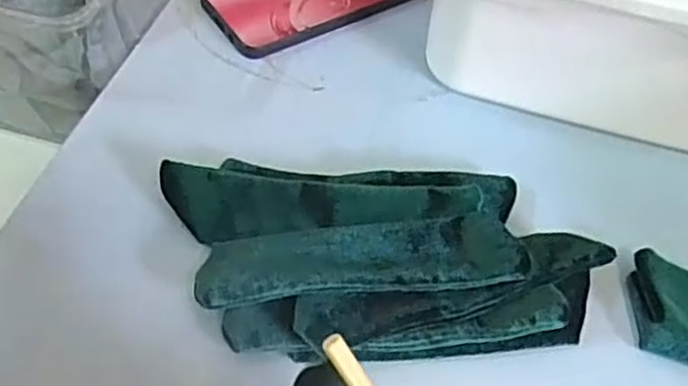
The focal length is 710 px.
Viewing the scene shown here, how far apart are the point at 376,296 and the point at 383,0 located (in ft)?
0.809

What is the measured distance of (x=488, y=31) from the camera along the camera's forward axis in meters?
0.434

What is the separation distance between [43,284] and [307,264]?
138 millimetres

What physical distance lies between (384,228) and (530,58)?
152 millimetres

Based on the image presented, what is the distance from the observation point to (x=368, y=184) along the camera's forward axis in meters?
0.409

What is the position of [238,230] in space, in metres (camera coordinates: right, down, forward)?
(-0.058, 0.021, 0.389)

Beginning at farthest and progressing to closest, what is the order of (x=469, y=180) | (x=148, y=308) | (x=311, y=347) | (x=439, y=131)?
(x=439, y=131) → (x=469, y=180) → (x=148, y=308) → (x=311, y=347)

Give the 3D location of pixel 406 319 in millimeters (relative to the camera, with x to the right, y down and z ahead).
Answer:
(31, 63, 360)

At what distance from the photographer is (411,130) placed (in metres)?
0.461

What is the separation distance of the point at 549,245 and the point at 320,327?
13.4 centimetres

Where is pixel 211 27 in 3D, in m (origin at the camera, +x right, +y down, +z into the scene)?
(-0.093, -0.116, 0.491)

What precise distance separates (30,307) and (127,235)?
63 mm

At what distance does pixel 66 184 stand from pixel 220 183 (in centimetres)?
8.8

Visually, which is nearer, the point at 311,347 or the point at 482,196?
the point at 311,347

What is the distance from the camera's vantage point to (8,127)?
1.645 ft

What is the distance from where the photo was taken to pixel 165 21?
0.491 meters

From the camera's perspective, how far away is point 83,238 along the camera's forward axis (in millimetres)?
387

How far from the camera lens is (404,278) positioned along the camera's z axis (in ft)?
1.205

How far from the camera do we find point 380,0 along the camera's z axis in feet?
1.703

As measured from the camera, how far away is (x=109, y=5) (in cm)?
46.0

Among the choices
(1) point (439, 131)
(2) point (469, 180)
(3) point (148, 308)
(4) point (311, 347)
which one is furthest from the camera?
(1) point (439, 131)

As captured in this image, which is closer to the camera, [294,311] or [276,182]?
[294,311]

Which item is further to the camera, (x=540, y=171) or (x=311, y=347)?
(x=540, y=171)
